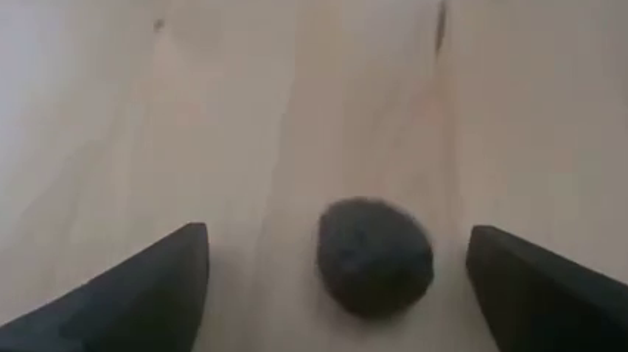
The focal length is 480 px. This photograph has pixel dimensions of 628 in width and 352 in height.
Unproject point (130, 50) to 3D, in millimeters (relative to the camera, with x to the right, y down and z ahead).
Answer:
(-56, -38, 141)

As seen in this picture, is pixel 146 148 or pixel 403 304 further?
pixel 146 148

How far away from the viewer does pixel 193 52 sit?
14.1 cm

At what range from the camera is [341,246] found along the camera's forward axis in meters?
0.10

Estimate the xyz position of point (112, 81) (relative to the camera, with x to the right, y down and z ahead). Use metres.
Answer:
(-0.059, -0.027, 0.135)

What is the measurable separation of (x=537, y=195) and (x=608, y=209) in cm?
1.6

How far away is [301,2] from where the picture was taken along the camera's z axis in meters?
0.15

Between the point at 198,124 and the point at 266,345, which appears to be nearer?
the point at 266,345

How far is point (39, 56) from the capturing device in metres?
0.14

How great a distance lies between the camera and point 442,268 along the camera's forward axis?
0.11 meters

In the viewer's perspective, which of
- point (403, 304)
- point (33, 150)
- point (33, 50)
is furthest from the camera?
point (33, 50)

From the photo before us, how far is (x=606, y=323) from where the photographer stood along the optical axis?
0.225 feet

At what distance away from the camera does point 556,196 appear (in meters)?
0.12

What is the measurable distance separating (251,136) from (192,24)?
0.05 meters

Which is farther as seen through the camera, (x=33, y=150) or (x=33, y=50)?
(x=33, y=50)

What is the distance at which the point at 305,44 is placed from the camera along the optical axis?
5.62 inches

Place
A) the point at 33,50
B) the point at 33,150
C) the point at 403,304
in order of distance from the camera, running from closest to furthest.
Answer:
1. the point at 403,304
2. the point at 33,150
3. the point at 33,50

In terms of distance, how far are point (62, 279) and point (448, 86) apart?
11.0 cm

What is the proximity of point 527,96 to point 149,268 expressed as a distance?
4.29 inches

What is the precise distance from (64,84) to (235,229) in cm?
7.0

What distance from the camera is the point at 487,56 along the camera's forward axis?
0.14 meters

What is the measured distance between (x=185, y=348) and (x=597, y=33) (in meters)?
0.14

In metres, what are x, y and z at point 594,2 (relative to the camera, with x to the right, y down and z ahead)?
(0.089, -0.055, 0.153)
